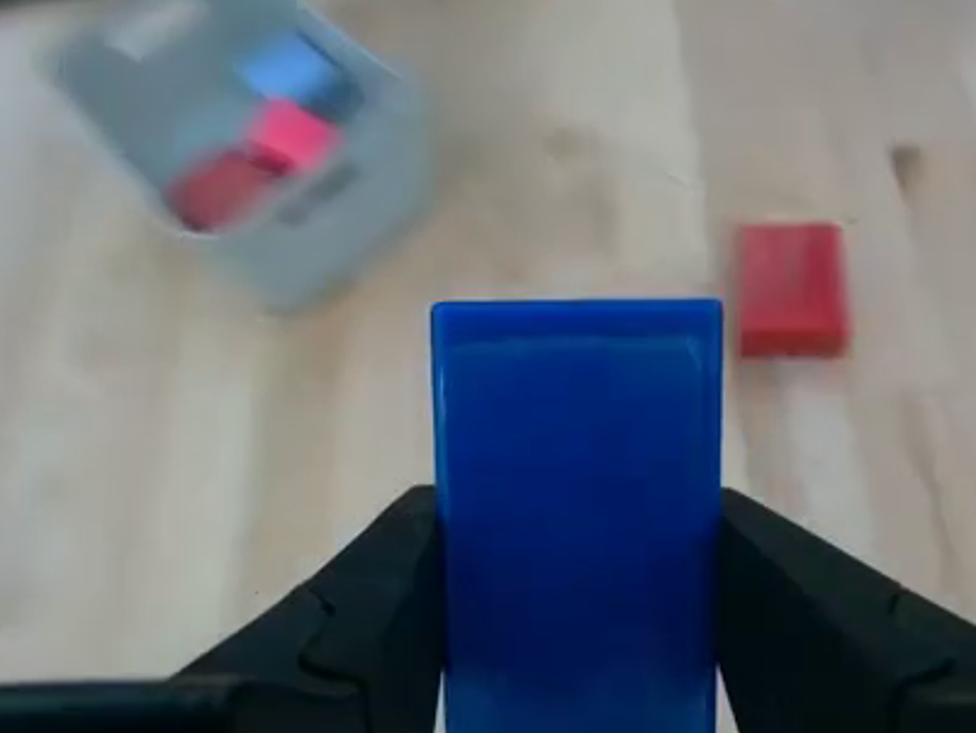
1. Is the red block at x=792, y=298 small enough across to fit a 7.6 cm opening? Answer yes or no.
yes
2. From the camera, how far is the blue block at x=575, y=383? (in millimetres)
Looking through the camera, the blue block at x=575, y=383 is about 93 mm away.
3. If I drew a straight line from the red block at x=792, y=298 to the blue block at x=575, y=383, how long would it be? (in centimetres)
The red block at x=792, y=298 and the blue block at x=575, y=383 are 27.4 cm apart.
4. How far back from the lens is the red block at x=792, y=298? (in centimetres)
Seen from the camera, the red block at x=792, y=298 lies at a depth of 33.8 cm.
